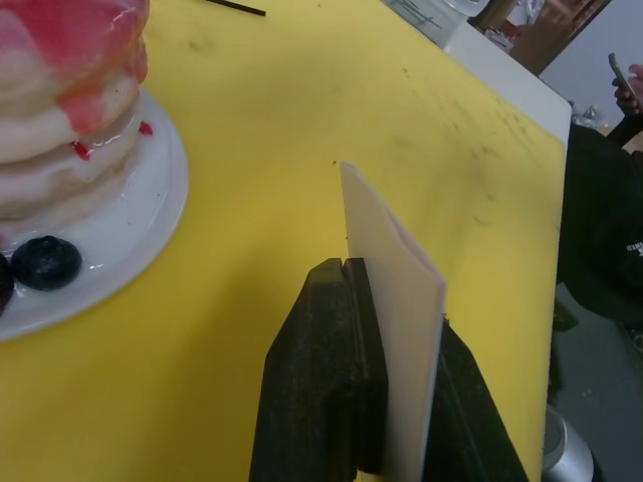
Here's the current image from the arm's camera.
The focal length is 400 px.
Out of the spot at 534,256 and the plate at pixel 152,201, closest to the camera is the plate at pixel 152,201.
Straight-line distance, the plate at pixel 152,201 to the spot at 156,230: 1.0 cm.
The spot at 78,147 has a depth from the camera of 9.4 cm.
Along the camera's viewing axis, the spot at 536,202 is 28.6 cm out.
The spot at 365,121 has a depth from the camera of 23.9 cm.
